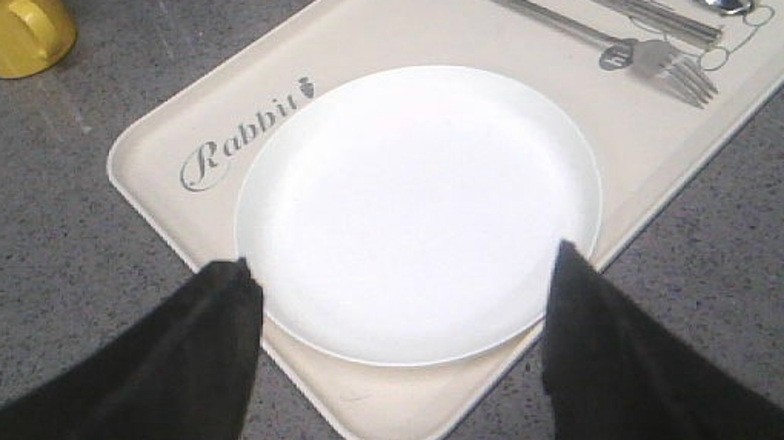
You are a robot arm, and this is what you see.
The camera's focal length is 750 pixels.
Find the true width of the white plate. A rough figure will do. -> The white plate has a width of 180 mm.
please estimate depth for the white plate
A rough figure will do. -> In this image, the depth of the white plate is roughly 391 mm.
